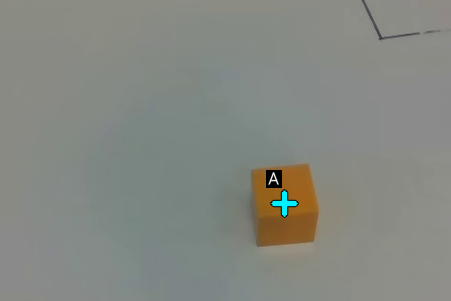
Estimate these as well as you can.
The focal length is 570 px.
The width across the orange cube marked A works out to 0.040 metres.
